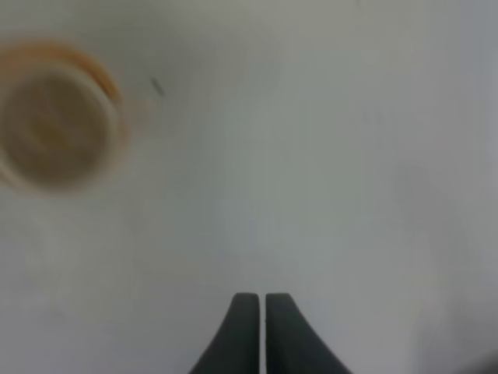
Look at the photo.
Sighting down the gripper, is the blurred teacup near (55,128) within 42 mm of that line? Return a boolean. false
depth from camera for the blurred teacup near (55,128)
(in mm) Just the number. 243
